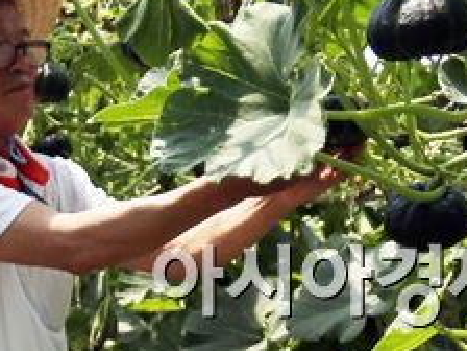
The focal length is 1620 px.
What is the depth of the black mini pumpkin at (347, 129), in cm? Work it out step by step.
Edges: (336, 95), (336, 152)
Actual span ≈ 7.2 cm
Span in the image = 152 − 95 = 57 px
Depth = focal length × actual span / span in the image = 1620 × 7.2 / 57 = 204.6 cm
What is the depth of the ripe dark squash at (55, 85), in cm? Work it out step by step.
Edges: (52, 62), (52, 103)
Actual span ≈ 8.4 cm
Span in the image = 103 − 62 = 41 px
Depth = focal length × actual span / span in the image = 1620 × 8.4 / 41 = 331.9 cm
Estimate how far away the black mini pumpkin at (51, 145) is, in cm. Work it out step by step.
Edges: (31, 146), (72, 150)
Actual span ≈ 9.3 cm
Span in the image = √((72 − 31)² + (150 − 146)²) = 41 px
Depth = focal length × actual span / span in the image = 1620 × 9.3 / 41 = 367.5 cm
